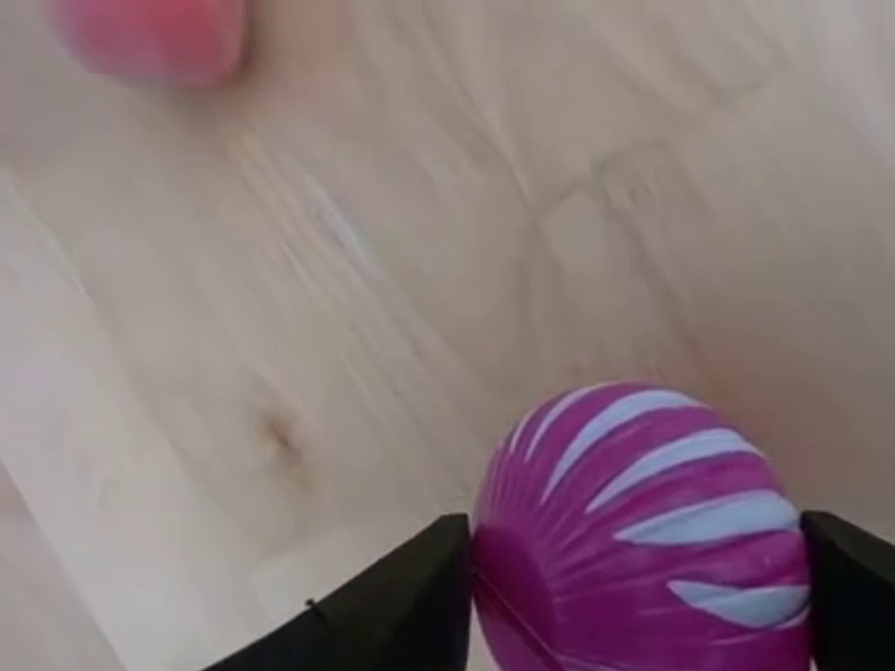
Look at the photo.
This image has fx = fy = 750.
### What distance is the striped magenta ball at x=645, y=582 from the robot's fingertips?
0.9 in

